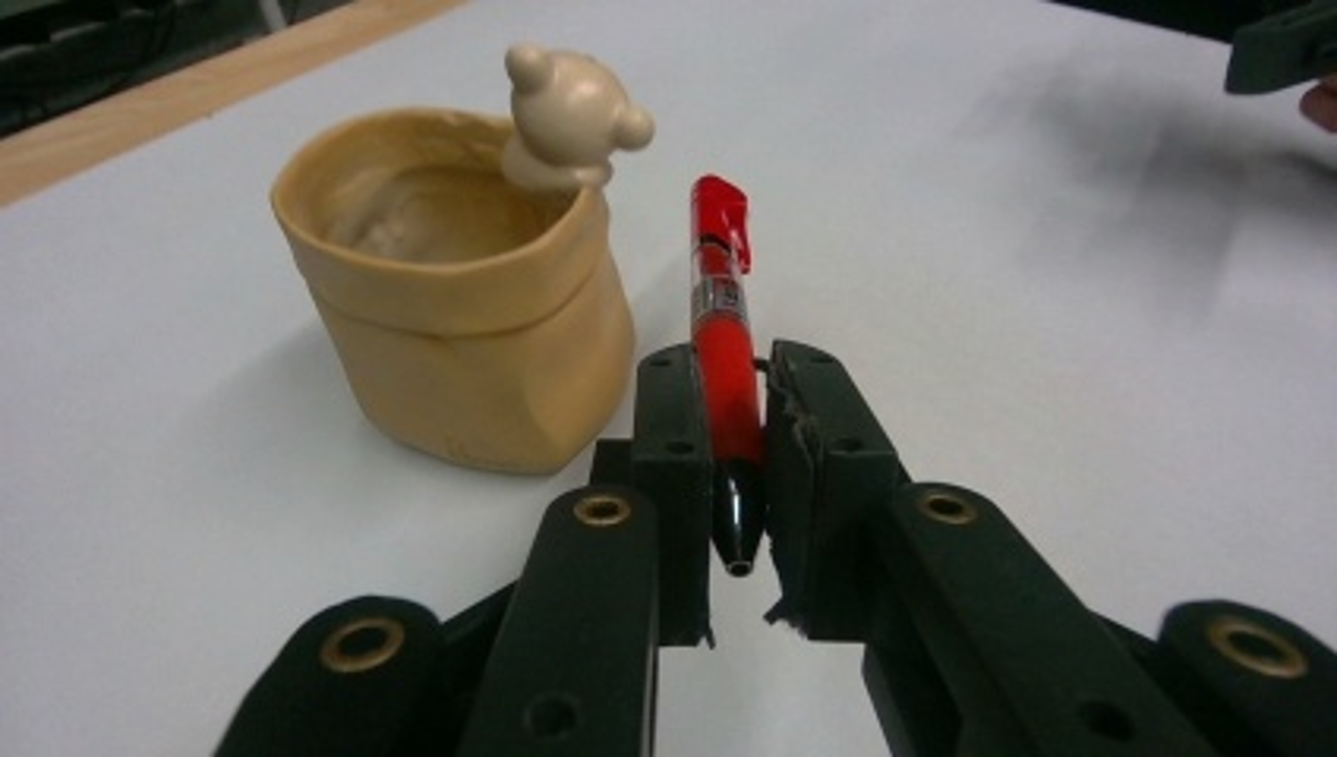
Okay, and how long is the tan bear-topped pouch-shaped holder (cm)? 11 centimeters
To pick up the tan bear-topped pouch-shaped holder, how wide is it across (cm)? 7 centimeters
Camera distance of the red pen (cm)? 15 centimeters
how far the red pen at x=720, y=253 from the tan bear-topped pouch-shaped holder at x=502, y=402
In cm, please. 7 centimeters
